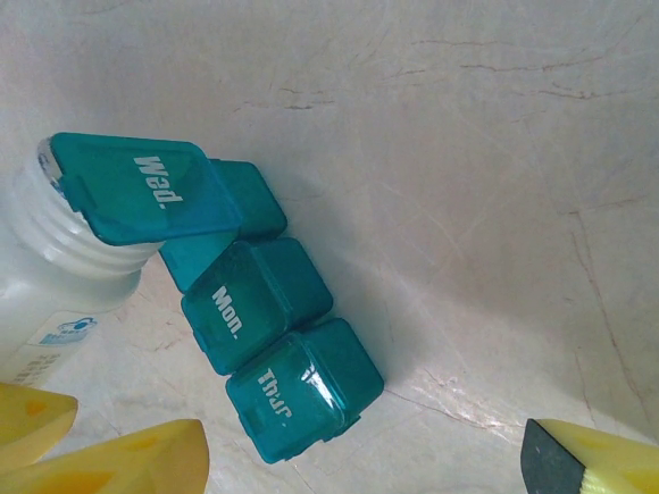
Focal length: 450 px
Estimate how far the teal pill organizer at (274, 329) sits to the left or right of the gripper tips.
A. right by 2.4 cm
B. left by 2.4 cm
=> B.
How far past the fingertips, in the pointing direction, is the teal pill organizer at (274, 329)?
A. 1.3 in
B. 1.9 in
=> A.
